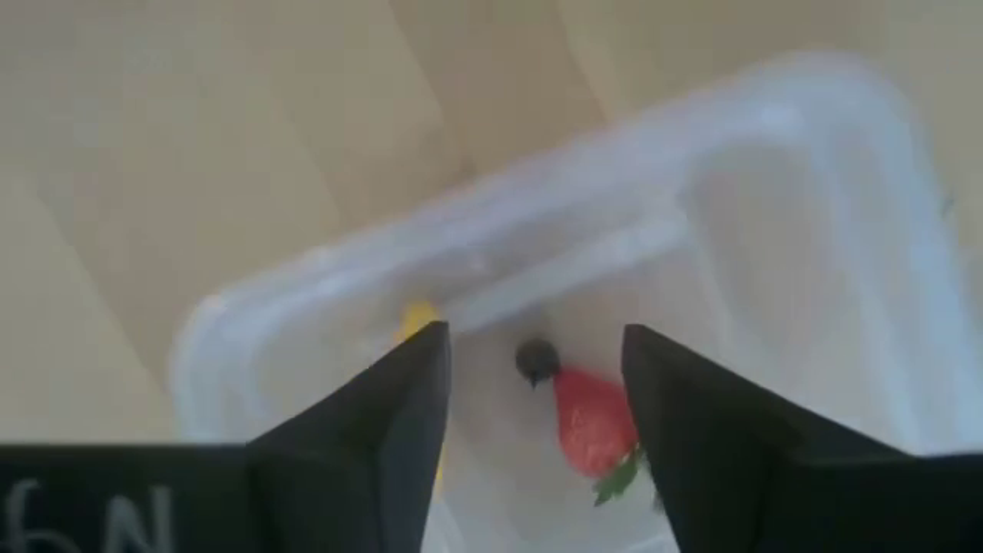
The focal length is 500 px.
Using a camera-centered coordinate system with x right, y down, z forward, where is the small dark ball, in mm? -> (17, 31, 177)
